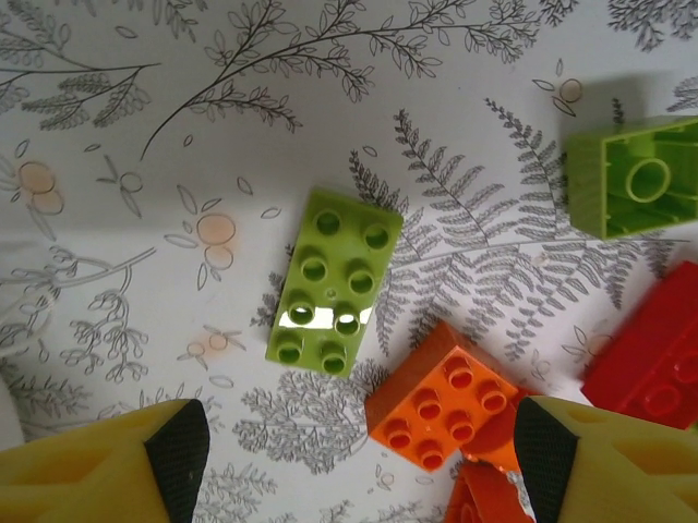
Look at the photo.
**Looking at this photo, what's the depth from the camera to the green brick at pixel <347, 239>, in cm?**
Approximately 13.8 cm.

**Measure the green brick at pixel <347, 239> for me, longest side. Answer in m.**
Approximately 0.062 m.

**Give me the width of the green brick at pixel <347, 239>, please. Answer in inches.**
Approximately 1.2 in.

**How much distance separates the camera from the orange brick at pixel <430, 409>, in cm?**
Approximately 15.0 cm.

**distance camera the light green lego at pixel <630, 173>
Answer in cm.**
Approximately 12.5 cm.

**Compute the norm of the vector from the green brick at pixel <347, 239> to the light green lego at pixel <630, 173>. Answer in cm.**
Approximately 8.7 cm.

